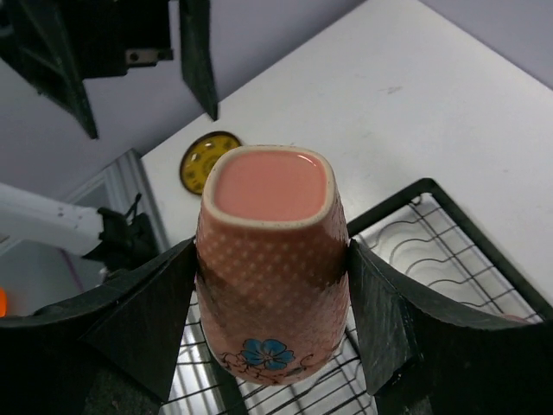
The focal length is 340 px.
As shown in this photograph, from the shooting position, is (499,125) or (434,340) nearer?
(434,340)

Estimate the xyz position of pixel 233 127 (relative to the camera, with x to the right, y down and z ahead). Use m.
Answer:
(-0.109, -0.172, 0.745)

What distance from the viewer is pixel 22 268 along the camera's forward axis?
78.8 centimetres

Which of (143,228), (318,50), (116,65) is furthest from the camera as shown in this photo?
(318,50)

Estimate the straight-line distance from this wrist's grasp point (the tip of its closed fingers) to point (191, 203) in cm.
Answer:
58.1

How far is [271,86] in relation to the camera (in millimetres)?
757

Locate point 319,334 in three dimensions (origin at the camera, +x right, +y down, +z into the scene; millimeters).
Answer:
(15, 53, 140)

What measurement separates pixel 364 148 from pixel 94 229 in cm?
47.5

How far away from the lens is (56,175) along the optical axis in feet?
2.578

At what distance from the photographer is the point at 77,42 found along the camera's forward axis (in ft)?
0.729

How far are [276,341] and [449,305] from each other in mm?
77

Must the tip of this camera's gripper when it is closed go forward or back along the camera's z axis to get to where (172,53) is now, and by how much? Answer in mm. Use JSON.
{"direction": "forward", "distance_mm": 114}

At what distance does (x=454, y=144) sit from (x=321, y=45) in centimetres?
37.9

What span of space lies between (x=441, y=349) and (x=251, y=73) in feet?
2.772

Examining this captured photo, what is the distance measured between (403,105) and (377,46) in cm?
16.6

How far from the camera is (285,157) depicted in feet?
0.443

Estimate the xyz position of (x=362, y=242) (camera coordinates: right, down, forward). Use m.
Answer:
(0.123, 0.057, 0.529)

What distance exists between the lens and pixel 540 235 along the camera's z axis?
1.531 feet

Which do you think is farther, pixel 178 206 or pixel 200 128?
pixel 200 128

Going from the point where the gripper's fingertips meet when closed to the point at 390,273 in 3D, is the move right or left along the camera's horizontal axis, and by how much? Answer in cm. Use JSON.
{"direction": "right", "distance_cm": 3.8}

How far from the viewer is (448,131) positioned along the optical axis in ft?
1.880

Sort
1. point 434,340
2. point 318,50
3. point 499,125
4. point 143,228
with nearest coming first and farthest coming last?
point 434,340 → point 499,125 → point 143,228 → point 318,50

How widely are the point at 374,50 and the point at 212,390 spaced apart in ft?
2.298

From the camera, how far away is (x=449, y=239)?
484mm

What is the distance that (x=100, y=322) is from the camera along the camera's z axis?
69 millimetres

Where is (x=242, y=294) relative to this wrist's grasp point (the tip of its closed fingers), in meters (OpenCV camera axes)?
(-0.010, 0.014, -0.024)

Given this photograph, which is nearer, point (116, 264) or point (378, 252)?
point (378, 252)
